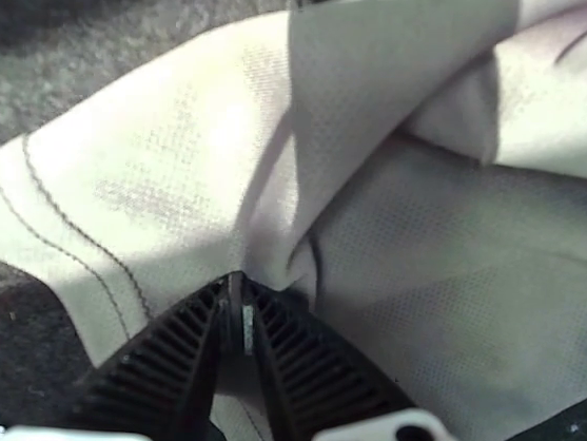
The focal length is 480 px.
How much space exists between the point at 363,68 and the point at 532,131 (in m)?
0.040

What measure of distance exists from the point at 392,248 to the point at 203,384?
5.9 cm

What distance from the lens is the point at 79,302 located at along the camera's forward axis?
0.418 feet

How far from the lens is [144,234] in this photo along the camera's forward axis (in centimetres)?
12.0

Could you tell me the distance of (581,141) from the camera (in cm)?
10.5

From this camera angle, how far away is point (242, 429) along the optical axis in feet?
0.504

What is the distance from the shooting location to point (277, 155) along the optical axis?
113mm

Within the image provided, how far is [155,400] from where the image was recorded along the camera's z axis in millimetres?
84

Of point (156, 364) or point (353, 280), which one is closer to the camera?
point (156, 364)

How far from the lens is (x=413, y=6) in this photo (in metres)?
0.095

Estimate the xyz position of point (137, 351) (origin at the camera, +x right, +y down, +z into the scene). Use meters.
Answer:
(-0.031, 0.026, 0.094)

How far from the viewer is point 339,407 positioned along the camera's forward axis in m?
0.082

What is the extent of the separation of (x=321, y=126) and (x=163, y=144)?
0.120ft

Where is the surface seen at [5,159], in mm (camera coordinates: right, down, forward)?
(-66, -14, 110)

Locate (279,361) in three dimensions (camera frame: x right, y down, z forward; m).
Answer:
(-0.003, 0.027, 0.093)

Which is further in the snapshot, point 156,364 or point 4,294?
point 4,294

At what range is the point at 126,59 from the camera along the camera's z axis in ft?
0.344

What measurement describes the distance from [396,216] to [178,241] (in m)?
0.056

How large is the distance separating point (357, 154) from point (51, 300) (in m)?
0.090

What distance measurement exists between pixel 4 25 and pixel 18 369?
9.7 centimetres
